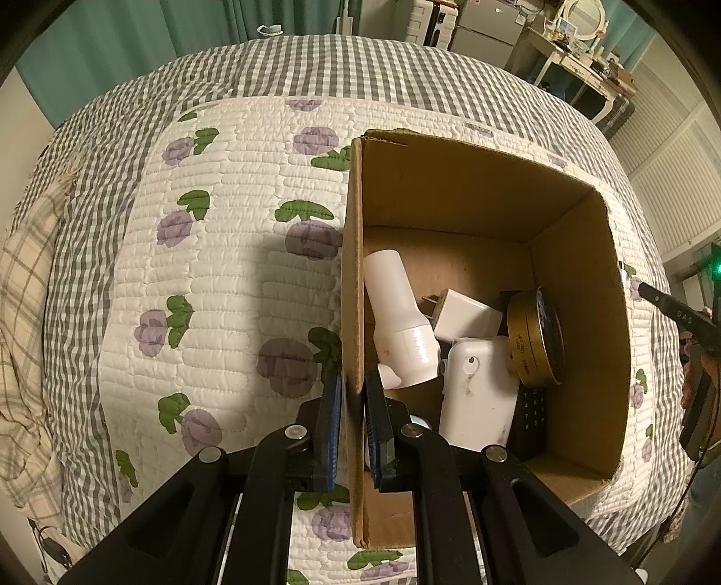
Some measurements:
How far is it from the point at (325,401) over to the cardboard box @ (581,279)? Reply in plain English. I'd say 202 millimeters.
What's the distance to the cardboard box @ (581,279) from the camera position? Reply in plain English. About 158 millimeters from the camera.
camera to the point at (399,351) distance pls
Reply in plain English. I'd estimate 155 millimeters.
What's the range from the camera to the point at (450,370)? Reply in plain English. The point at (450,370) sits about 161 millimeters away.
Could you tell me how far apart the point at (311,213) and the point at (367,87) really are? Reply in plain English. The distance is about 227 millimeters.
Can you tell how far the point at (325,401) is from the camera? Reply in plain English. Estimated at 92 millimeters.
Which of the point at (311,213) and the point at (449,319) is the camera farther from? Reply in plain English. It's the point at (311,213).
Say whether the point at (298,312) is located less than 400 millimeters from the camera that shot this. yes
